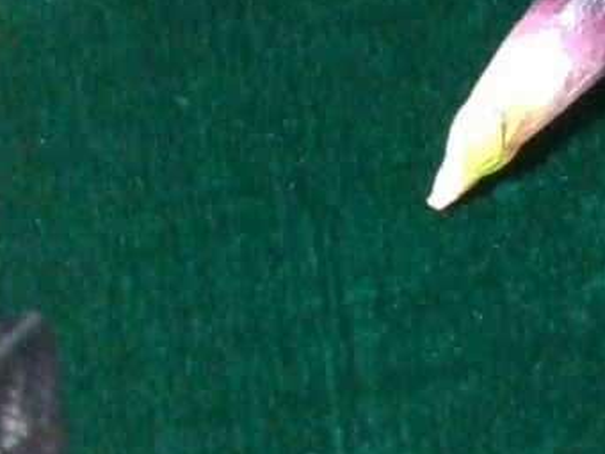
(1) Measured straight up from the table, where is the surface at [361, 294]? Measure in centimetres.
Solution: ~0.0 centimeters
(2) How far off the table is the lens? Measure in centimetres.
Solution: ~41.9 centimeters
